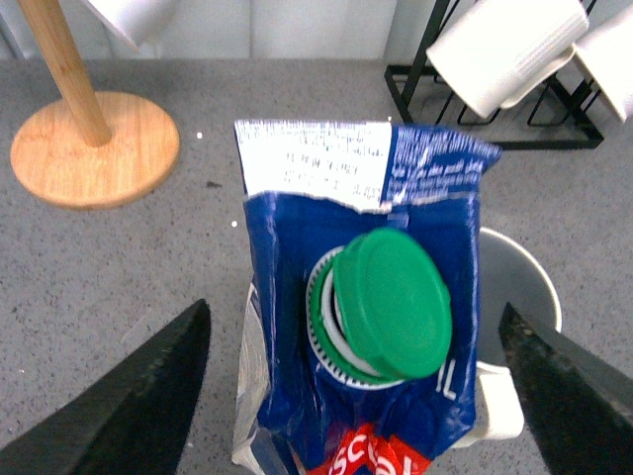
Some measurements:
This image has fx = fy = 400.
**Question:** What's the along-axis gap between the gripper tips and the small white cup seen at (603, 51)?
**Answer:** 30 cm

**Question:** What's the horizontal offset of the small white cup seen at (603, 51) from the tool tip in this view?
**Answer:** 24 cm right

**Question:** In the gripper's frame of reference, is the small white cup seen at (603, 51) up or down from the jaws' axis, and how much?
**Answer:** 4 cm up

